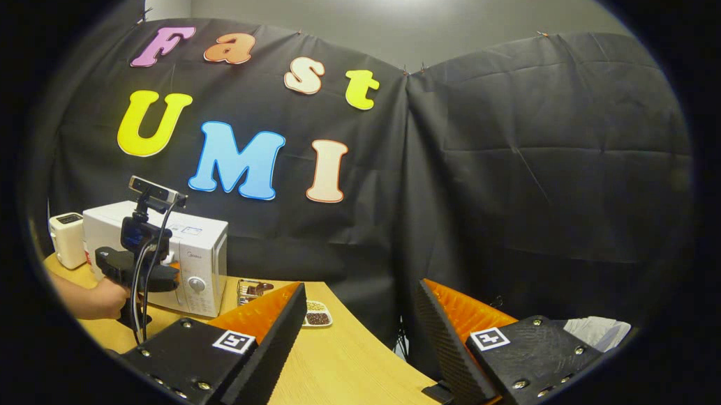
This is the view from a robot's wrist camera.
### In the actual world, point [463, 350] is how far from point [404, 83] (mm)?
Approximately 1403 mm.

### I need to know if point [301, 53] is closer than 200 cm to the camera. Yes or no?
Yes

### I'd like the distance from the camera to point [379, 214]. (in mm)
The depth is 1039 mm.

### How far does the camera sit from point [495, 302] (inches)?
Estimated at 25.0 in.

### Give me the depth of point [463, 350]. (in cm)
The camera is 6.6 cm from point [463, 350].

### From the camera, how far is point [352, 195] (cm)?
It's 101.0 cm away.

